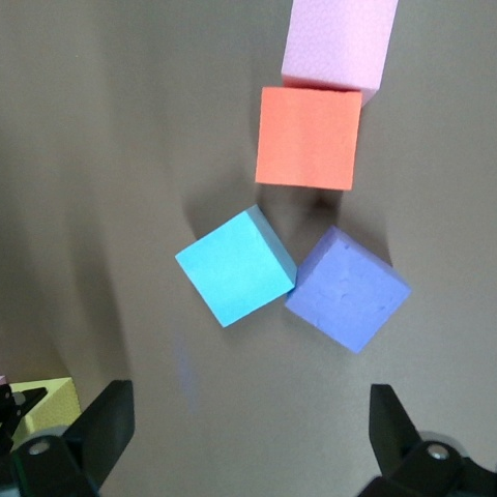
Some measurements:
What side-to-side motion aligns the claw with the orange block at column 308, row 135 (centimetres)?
2.9 right

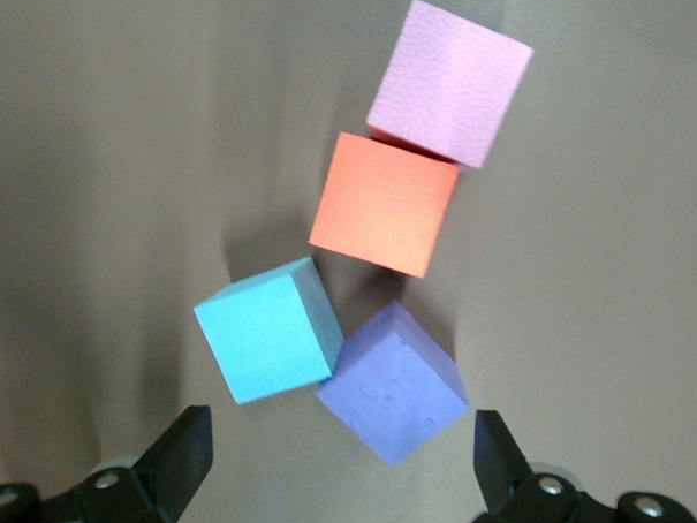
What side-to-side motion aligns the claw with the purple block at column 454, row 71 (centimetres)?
4.9 right

